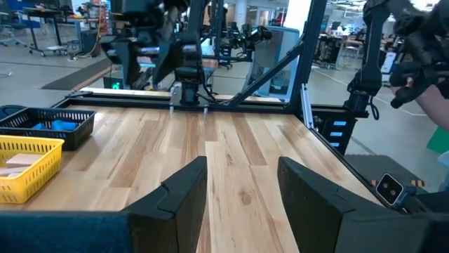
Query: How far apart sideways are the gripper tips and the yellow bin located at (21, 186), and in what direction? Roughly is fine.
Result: Left: 31 cm
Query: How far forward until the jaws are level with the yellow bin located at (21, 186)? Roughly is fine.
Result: 18 cm
